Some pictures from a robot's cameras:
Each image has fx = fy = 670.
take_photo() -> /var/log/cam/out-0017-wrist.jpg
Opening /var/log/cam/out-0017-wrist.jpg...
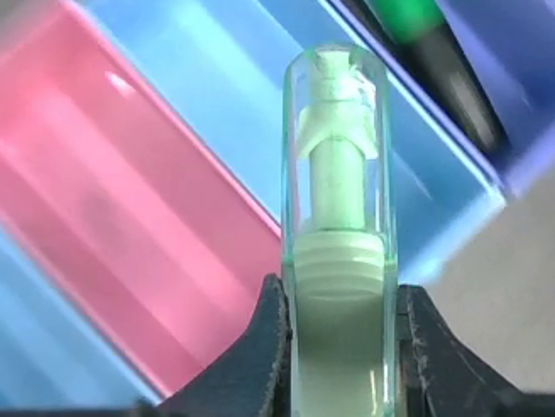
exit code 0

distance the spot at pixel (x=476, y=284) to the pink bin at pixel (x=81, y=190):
20.0 cm
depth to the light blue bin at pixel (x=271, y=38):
33.7 cm
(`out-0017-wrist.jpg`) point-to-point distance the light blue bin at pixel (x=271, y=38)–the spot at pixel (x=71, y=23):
10.1 cm
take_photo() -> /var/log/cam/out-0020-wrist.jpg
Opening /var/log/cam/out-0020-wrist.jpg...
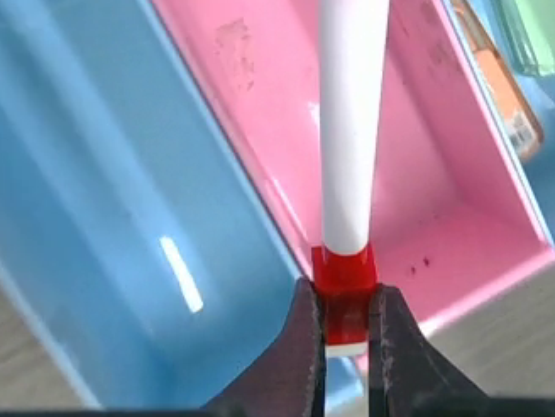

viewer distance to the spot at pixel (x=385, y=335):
10.7 cm
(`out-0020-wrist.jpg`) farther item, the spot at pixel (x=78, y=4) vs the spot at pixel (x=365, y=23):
the spot at pixel (x=78, y=4)
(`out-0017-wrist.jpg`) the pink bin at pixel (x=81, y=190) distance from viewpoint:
33.0 cm
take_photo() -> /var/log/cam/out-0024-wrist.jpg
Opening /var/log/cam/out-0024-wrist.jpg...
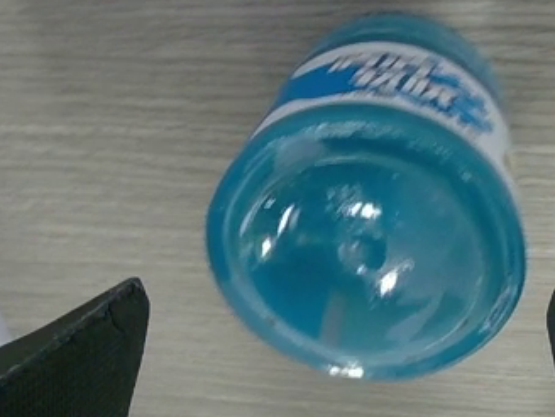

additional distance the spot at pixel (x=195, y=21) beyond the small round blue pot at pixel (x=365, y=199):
6.4 cm
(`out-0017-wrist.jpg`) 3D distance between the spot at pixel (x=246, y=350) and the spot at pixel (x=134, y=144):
24.3 cm
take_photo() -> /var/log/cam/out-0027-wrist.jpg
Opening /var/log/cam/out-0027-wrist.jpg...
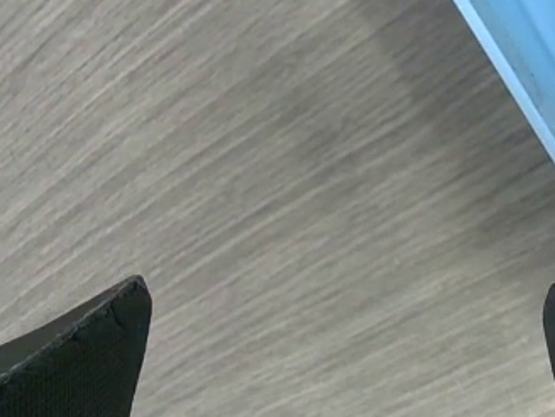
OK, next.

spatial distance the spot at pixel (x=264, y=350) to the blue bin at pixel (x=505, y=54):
12.5 cm
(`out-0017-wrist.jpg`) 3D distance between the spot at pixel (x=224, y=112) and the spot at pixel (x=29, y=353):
14.5 cm
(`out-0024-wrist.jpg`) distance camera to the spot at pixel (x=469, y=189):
11.8 cm
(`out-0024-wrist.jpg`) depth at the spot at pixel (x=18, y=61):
21.0 cm
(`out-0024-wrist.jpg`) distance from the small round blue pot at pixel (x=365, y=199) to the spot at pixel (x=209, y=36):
8.8 cm
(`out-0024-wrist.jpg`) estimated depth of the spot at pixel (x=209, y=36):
19.0 cm
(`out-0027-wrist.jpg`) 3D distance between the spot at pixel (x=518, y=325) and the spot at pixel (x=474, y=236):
3.0 cm
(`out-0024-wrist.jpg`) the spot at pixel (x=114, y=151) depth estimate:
21.8 cm
